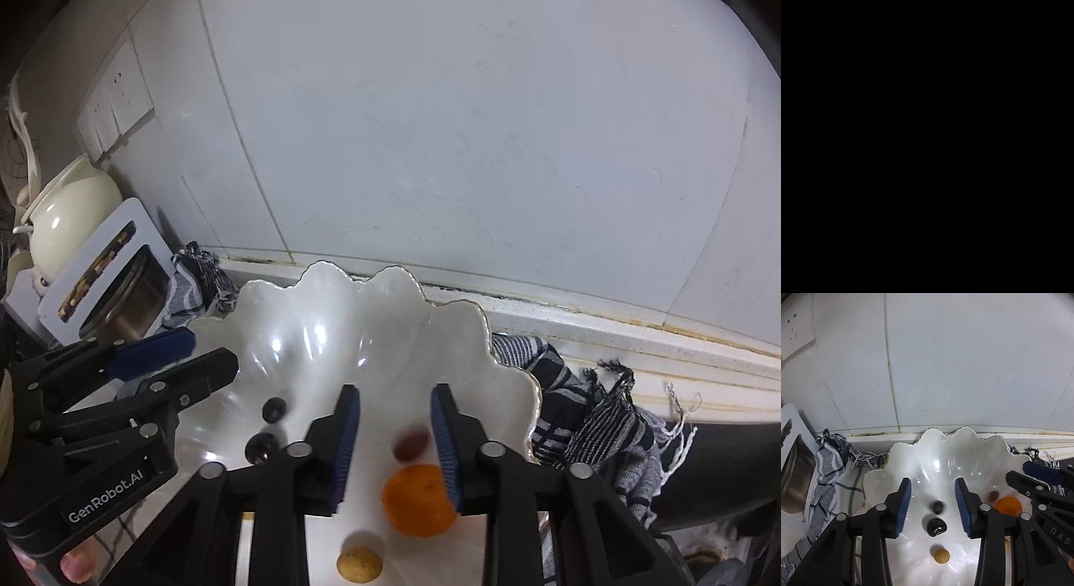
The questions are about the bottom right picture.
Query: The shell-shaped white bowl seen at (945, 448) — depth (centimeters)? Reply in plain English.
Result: The distance between the lens and the shell-shaped white bowl seen at (945, 448) is 22.8 cm.
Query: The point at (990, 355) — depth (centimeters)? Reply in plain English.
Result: The distance between the lens and the point at (990, 355) is 14.8 cm.
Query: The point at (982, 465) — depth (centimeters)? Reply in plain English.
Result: The distance between the lens and the point at (982, 465) is 23.1 cm.
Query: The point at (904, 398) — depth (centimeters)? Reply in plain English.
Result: The distance between the lens and the point at (904, 398) is 20.2 cm.
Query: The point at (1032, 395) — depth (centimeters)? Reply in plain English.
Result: The distance between the lens and the point at (1032, 395) is 18.9 cm.
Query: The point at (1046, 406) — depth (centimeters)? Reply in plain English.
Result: The distance between the lens and the point at (1046, 406) is 20.4 cm.
